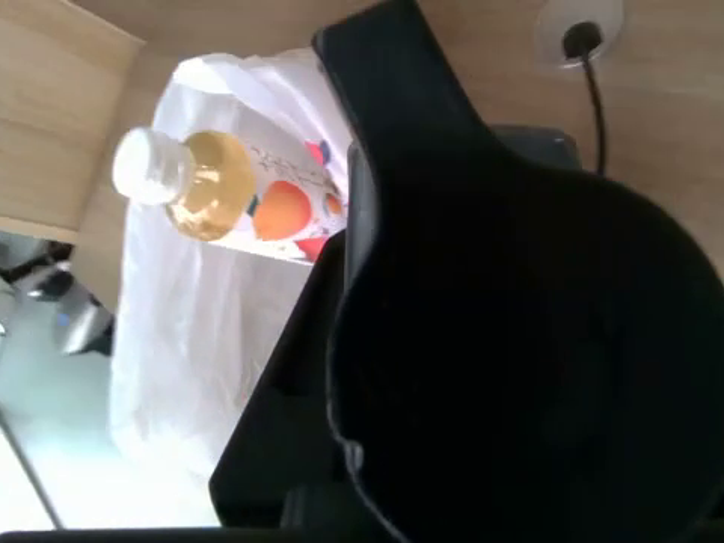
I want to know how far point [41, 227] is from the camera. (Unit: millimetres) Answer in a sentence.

The distance between the lens and point [41, 227] is 698 mm.

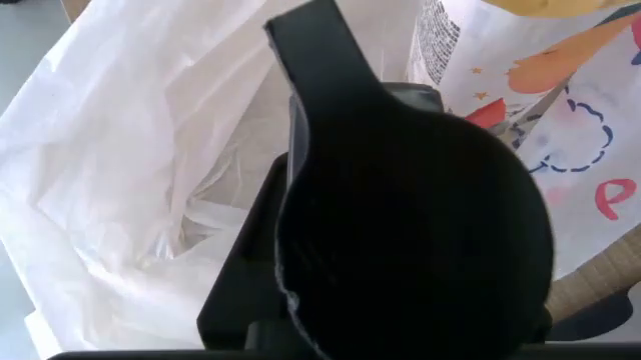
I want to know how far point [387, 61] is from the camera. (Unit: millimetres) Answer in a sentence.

The distance between the lens and point [387, 61] is 217 mm.

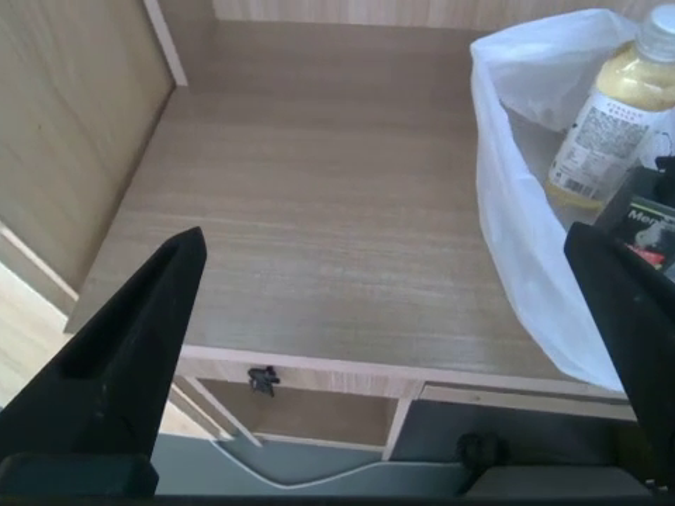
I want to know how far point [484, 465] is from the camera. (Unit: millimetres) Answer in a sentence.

The distance between the lens and point [484, 465] is 981 mm.

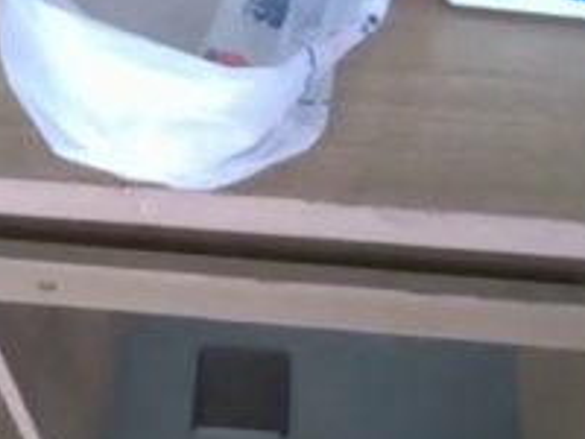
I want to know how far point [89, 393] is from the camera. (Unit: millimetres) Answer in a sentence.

The distance between the lens and point [89, 393] is 1018 mm.

